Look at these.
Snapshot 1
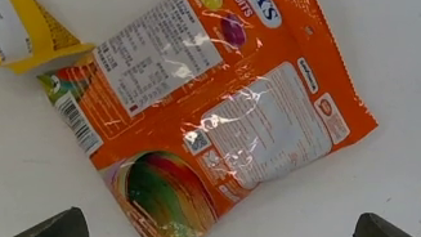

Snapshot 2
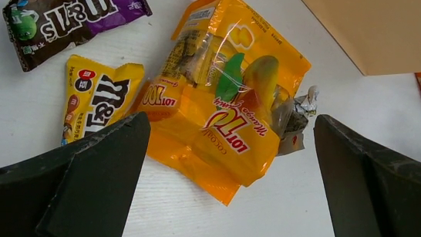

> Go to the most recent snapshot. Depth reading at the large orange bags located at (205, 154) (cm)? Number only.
29
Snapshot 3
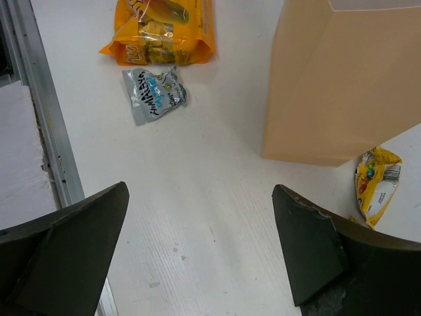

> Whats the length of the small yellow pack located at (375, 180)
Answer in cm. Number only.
9
